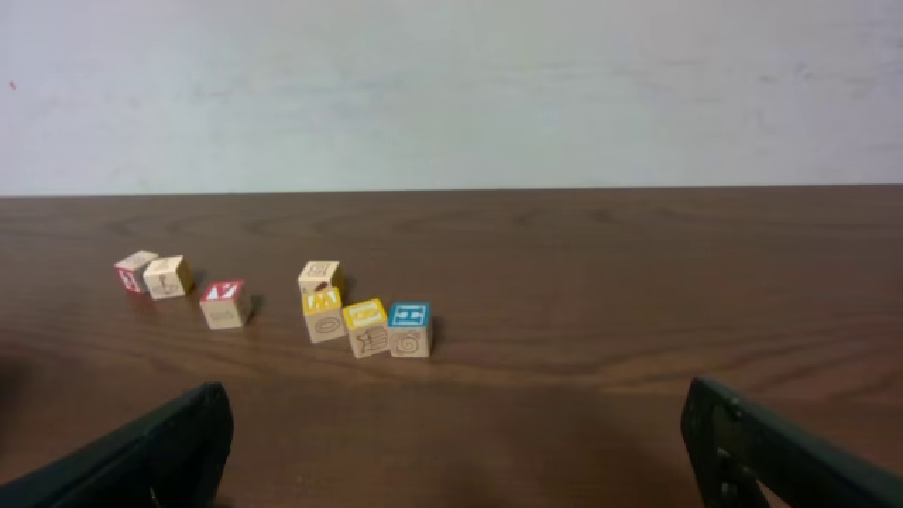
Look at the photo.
How much reach is still needed along the approach axis to get level with the wooden block at 167,277?
[A] 183 millimetres
[B] 303 millimetres
Answer: B
Where's the wooden block at 167,277 relative to the claw, left or right?
[A] right
[B] left
Answer: B
